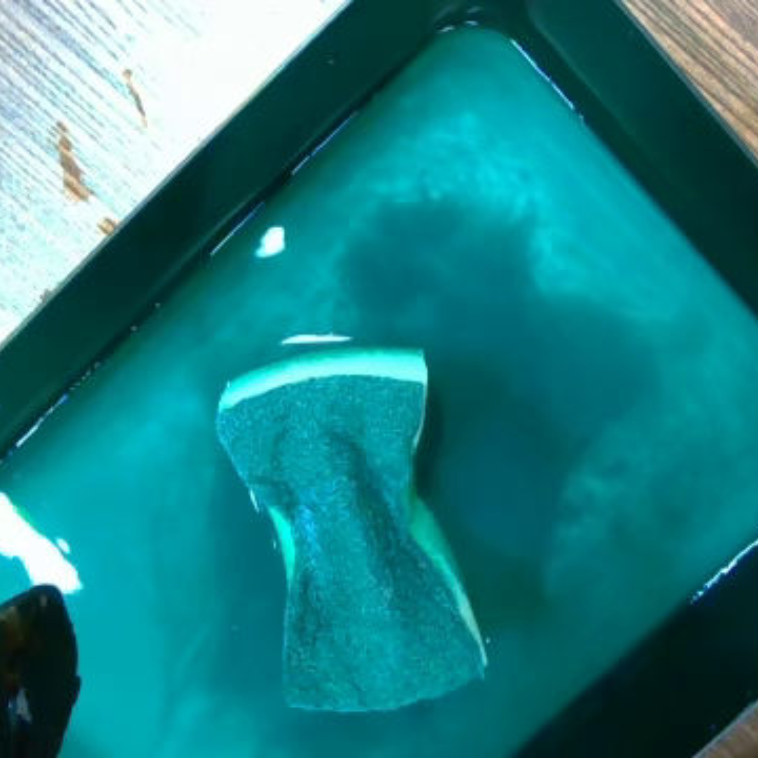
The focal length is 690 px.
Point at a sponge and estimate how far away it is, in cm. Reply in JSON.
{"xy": [356, 529], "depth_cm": 17.1}
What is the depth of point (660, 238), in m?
0.194
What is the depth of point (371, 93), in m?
0.190
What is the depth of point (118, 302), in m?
0.179
